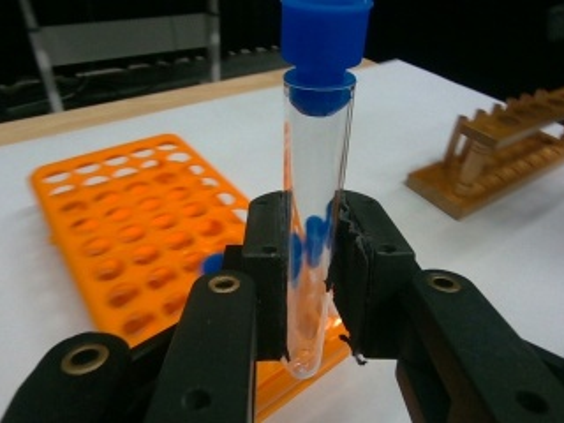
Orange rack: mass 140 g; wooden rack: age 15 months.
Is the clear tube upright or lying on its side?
Upright
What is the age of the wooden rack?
15 months
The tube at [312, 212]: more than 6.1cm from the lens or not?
yes
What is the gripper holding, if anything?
It is holding a clear test tube with a blue cap.
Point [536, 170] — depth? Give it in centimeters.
42.3cm
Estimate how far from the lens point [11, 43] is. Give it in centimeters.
177.5cm
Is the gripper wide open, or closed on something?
Closed on something
